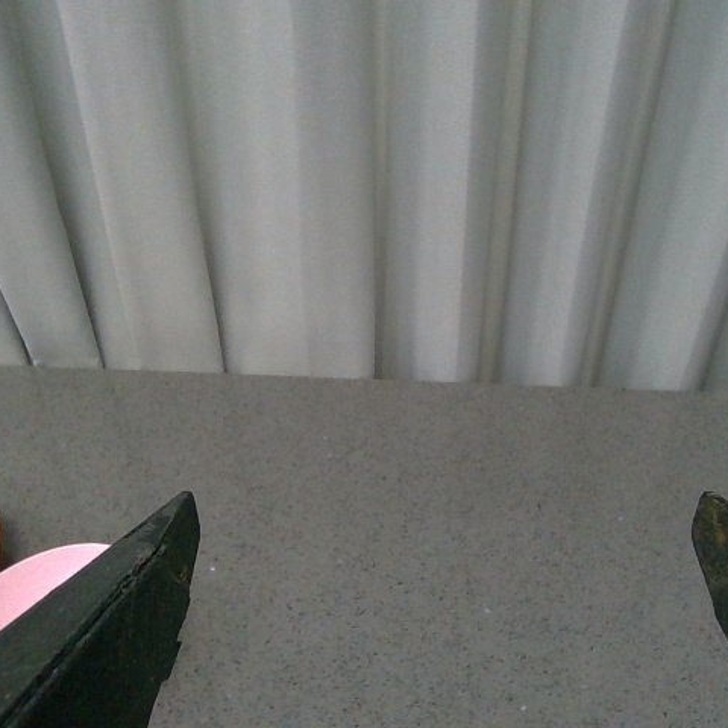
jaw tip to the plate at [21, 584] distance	39 cm.
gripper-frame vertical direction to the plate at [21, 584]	Down.
